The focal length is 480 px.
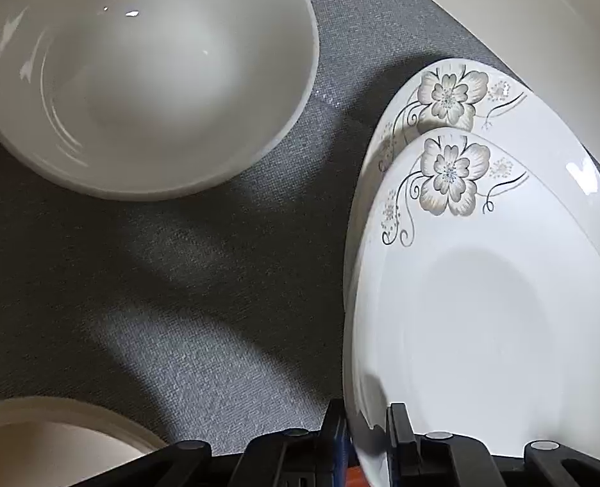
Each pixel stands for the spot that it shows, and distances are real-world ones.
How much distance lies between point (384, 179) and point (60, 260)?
5.02 inches

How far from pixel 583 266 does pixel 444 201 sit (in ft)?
0.292

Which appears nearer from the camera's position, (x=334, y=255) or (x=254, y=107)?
(x=254, y=107)

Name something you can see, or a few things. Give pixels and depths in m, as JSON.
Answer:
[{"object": "matching plate", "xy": [553, 172], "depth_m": 0.245}, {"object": "white bowl", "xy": [143, 51], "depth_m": 0.186}, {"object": "worktop", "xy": [131, 282], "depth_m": 0.176}]

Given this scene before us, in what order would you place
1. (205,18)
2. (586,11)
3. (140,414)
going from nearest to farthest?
(140,414), (205,18), (586,11)

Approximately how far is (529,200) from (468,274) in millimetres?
49

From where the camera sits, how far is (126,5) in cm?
18.2

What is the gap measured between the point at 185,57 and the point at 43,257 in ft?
0.324

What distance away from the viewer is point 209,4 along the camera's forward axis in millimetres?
187

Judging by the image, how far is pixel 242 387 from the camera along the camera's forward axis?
0.615ft

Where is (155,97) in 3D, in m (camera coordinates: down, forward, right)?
(-0.061, 0.187, -0.060)

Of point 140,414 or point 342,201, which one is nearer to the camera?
point 140,414

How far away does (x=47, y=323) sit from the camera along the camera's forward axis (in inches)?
6.34

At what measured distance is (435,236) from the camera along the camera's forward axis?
19.2cm

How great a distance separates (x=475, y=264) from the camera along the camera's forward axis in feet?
0.649

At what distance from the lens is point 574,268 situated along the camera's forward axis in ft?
0.696

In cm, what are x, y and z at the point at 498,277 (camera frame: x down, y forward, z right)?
(1.4, 20.2, 8.8)

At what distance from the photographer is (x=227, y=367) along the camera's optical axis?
187 mm
